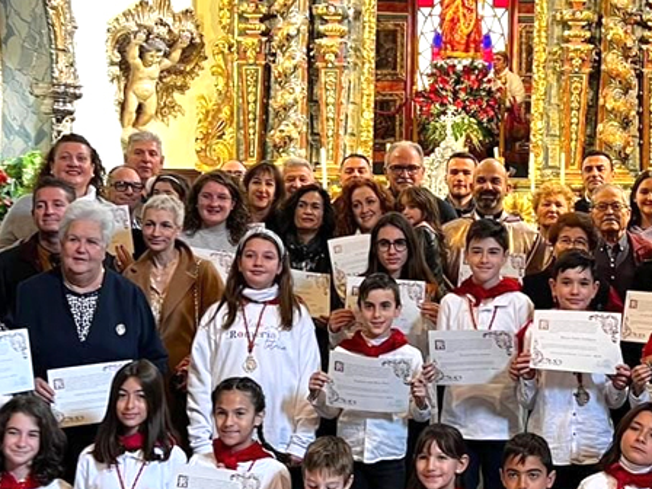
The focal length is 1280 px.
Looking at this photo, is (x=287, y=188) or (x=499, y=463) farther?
(x=287, y=188)

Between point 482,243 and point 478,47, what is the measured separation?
33.0 ft

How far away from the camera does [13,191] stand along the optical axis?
9.83 metres

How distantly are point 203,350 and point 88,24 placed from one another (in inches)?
301

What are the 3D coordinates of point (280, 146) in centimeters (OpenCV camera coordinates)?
(-52, -113, 1480)

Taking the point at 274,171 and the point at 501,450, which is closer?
the point at 501,450

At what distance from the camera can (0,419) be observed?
503 cm

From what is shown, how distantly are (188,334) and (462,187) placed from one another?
2.20 m

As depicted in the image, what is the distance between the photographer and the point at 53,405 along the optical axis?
523 cm

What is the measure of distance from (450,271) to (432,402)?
1.27 metres

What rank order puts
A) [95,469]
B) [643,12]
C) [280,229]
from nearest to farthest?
[95,469] → [280,229] → [643,12]

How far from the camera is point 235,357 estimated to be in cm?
531

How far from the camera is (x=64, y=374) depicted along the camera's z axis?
17.1ft

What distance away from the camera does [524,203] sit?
1442 centimetres

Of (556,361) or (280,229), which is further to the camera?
(280,229)

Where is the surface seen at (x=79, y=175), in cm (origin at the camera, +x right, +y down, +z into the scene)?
(-119, -33, 633)

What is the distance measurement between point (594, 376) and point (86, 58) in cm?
813

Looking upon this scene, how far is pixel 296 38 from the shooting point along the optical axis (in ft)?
48.7

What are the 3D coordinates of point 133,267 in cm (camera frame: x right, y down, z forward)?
(-88, 10, 595)

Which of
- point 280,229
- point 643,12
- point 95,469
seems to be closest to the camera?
point 95,469

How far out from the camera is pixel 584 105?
14606mm

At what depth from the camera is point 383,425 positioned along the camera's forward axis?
534 cm

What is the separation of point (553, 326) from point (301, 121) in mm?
9927
